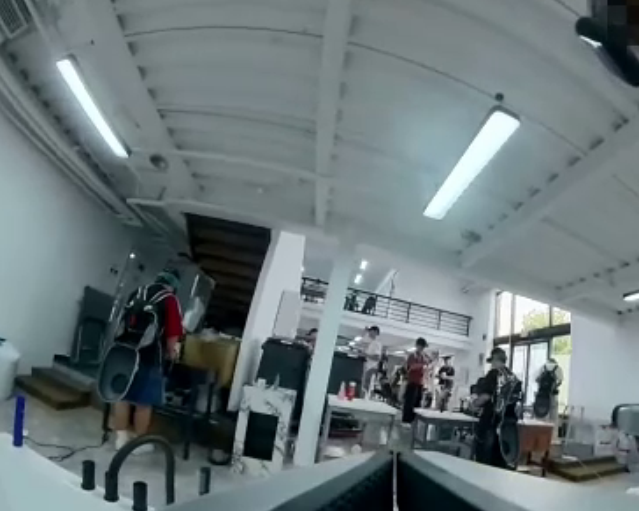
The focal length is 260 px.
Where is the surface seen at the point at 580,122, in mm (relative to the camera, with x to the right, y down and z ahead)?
(1641, -1052, 1236)

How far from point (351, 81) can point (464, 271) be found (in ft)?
8.619

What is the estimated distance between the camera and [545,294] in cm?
306.8

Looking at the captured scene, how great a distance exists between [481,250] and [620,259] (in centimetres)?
185.4

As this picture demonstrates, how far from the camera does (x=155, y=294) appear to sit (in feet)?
7.409

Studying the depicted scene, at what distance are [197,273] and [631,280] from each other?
553.8 cm

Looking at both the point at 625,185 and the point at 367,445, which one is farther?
the point at 367,445

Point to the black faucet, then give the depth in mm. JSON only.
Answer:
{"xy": [169, 476], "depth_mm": 553}

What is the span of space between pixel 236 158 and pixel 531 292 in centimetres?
410.2

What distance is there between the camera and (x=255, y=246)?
13.386 feet

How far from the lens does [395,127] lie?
200.1 cm

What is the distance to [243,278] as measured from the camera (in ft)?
14.797

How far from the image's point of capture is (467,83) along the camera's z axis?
1460 millimetres

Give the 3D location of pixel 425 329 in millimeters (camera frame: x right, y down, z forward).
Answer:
(1875, 1289, 4342)

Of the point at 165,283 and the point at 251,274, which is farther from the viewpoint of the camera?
the point at 251,274

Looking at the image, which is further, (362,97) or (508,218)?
(508,218)

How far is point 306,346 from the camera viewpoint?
3.177 metres

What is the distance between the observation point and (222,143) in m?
2.698
